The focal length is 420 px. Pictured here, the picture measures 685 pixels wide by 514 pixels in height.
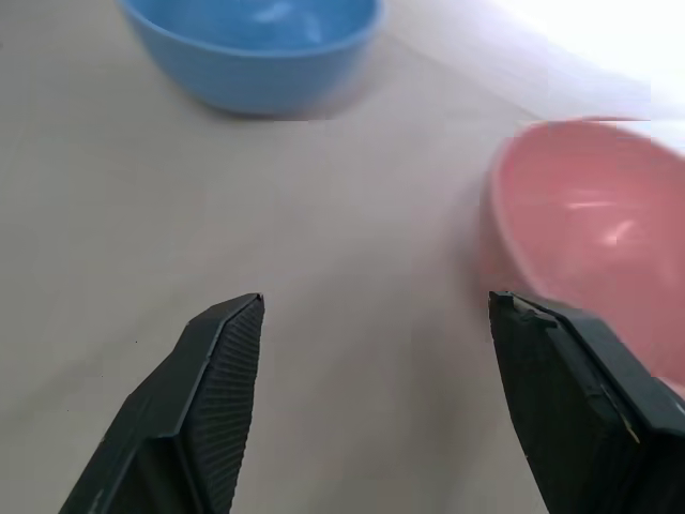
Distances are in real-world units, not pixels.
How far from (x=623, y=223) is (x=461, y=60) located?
0.162 meters

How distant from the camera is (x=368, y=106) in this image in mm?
254

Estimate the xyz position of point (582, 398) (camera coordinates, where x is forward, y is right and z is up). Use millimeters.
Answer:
(63, 36, -21)

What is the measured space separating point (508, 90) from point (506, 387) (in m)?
0.264

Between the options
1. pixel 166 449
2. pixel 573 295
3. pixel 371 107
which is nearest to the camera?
pixel 166 449

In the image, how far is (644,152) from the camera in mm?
213

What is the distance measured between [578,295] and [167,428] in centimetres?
19.2

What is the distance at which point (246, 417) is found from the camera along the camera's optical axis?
0.274ft

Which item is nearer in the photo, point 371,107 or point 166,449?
point 166,449

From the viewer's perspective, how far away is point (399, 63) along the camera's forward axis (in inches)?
11.29

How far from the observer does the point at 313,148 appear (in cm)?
22.8

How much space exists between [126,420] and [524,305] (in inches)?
2.92

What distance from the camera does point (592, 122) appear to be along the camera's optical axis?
21.0 centimetres

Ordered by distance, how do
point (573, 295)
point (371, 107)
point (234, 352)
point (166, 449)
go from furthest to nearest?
point (371, 107) > point (573, 295) > point (234, 352) > point (166, 449)

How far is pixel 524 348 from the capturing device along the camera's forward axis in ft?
0.262

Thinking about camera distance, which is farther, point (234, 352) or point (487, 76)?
point (487, 76)

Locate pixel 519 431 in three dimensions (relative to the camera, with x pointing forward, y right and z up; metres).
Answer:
(0.080, 0.034, -0.033)

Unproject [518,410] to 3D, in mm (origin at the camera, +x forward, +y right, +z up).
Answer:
(81, 34, -29)

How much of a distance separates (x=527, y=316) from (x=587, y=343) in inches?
0.54

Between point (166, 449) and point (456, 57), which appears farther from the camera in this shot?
point (456, 57)

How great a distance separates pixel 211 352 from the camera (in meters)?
0.070

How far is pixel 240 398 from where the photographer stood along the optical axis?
80mm

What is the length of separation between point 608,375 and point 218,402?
0.061 meters
